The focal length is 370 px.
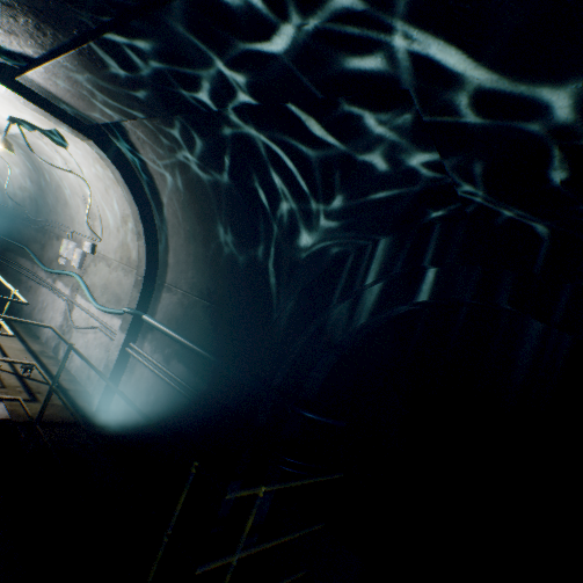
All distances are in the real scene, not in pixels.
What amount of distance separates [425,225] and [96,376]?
5783 mm

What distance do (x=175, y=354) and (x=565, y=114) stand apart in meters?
4.88

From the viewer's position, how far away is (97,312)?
6906 millimetres

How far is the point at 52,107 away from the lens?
431 cm

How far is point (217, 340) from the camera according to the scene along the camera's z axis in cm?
480

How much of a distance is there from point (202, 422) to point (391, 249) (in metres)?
3.07

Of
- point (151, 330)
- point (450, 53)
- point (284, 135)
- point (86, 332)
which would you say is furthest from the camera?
point (86, 332)

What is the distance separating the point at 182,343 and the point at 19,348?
14.0 feet

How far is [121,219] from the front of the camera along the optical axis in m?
6.48

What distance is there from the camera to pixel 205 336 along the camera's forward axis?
495 cm

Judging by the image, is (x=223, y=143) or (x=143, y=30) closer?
(x=143, y=30)

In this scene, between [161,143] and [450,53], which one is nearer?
[450,53]

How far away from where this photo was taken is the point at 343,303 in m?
3.97

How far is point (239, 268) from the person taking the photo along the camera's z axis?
4.53 m

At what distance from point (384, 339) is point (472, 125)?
240 cm

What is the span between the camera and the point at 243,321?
4539mm

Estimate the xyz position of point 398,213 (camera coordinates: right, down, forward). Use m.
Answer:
(0.96, -0.70, 3.37)

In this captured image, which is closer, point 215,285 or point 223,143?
point 223,143

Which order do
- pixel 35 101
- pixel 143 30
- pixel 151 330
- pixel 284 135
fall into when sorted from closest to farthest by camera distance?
pixel 143 30, pixel 284 135, pixel 35 101, pixel 151 330

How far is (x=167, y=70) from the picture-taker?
2628mm

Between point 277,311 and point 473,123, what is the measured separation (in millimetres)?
2713

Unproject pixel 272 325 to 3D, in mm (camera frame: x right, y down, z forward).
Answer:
(-215, 388, 4257)

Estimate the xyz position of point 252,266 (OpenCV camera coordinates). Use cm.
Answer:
(-46, -30, 435)
